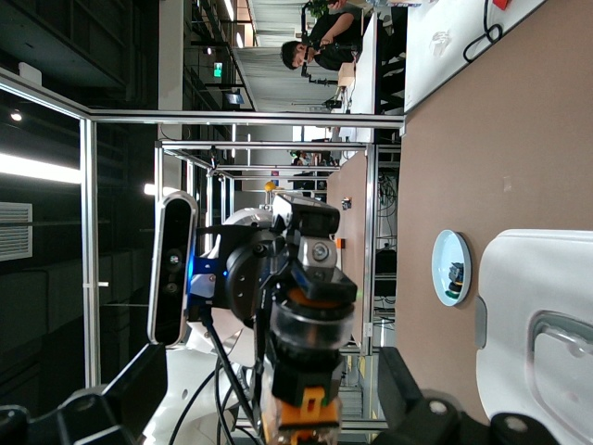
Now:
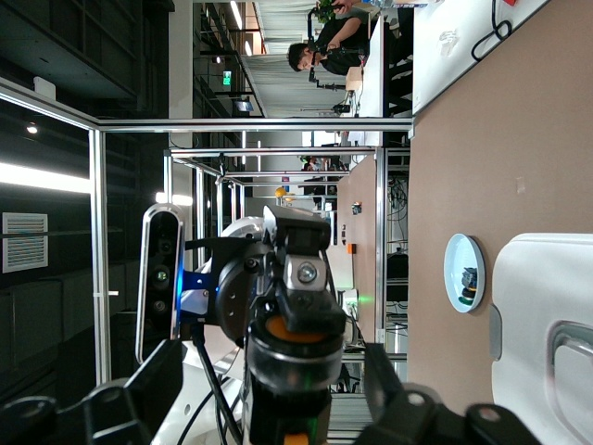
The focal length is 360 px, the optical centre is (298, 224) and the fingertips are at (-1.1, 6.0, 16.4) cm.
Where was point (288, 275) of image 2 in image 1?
[304, 254]
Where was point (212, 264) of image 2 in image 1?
[219, 250]
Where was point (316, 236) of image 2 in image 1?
[326, 221]
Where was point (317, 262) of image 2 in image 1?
[329, 243]
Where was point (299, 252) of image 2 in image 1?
[313, 234]
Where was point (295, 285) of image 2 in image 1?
[310, 262]
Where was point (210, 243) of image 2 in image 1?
[218, 230]
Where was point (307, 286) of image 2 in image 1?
[320, 264]
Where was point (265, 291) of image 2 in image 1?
[279, 270]
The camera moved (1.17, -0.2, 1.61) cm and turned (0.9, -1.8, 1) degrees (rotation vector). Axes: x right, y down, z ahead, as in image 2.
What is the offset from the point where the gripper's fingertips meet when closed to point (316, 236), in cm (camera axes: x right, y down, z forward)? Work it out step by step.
In image 1: (326, 221)
Lens distortion: small
With the camera's turn undone = (326, 221) rotated by (-0.9, 1.8, -1) degrees = (337, 226)
Disparity in x = 337 − 316 = 21 px
Pixels from centre = 337 − 298 = 39 px
Depth = (focal length × move right − pixels from centre × move ahead) / disparity = (360 × 1.17 − 39 × 1.61) / 21 = (421.2 − 62.79) / 21 = 358.41 / 21 = 17.1 cm
Right of the camera = (x − centre x) × depth / focal length = (316 − 298) × 17.1 / 360 = 0.9 cm
Down from the camera = (y − centre y) × depth / focal length = (236 − 224) × 17.1 / 360 = 0.6 cm
Offset = (right, down, depth) − fingertips = (0.9, 0.6, 17.1) − (-1.1, 6.0, 16.4) = (2.0, -5.4, 0.7) cm
Would closing now pinch that exact spot? no
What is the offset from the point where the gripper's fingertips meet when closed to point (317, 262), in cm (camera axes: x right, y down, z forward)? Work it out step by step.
In image 1: (329, 243)
Lens distortion: small
With the camera's turn undone = (329, 243) rotated by (-0.9, 1.8, -1) degrees = (341, 248)
Disparity in x = 341 − 317 = 24 px
Pixels from centre = 341 − 298 = 43 px
Depth = (focal length × move right − pixels from centre × move ahead) / disparity = (360 × 1.17 − 43 × 1.61) / 24 = (421.2 − 69.23) / 24 = 351.97 / 24 = 14.7 cm
Right of the camera = (x − centre x) × depth / focal length = (317 − 298) × 14.7 / 360 = 0.8 cm
Down from the camera = (y − centre y) × depth / focal length = (262 − 224) × 14.7 / 360 = 1.6 cm
Offset = (right, down, depth) − fingertips = (0.8, 1.6, 14.7) − (-1.1, 6.0, 16.4) = (1.9, -4.4, -1.7) cm
Would closing now pinch that exact spot? no
